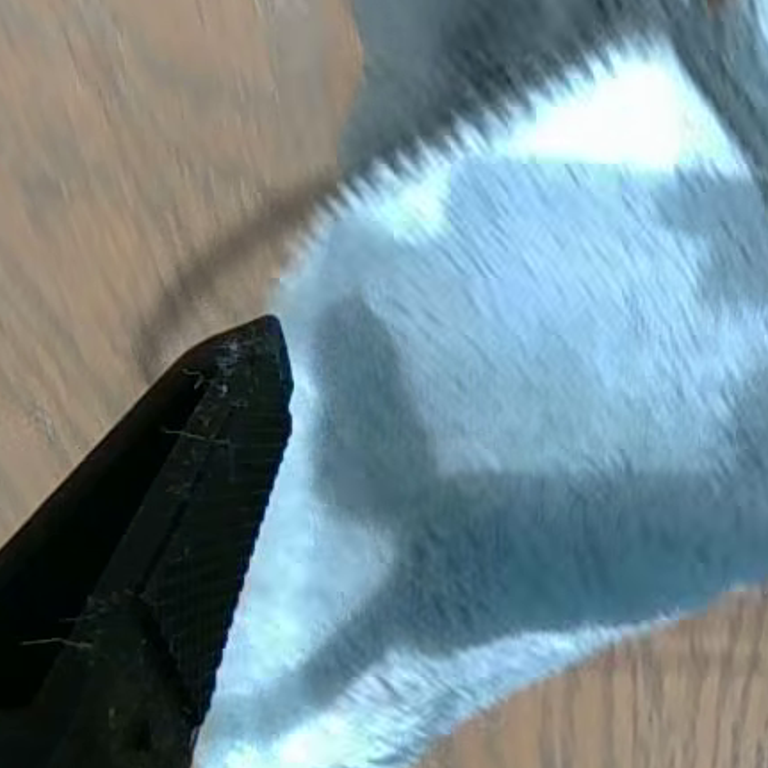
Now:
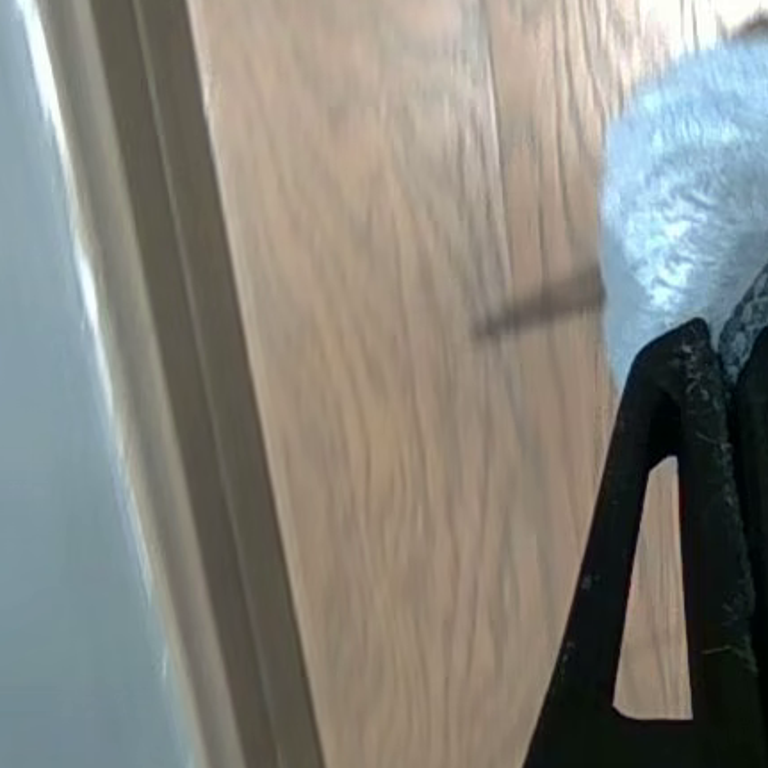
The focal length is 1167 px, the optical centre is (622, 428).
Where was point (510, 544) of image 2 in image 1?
out of view
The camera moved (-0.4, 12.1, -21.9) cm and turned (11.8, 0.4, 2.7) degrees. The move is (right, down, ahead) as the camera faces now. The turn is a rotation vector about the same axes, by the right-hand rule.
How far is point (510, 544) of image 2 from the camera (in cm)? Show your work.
In image 1: out of view, so can't triangulate
Depth ≈ 49.3 cm
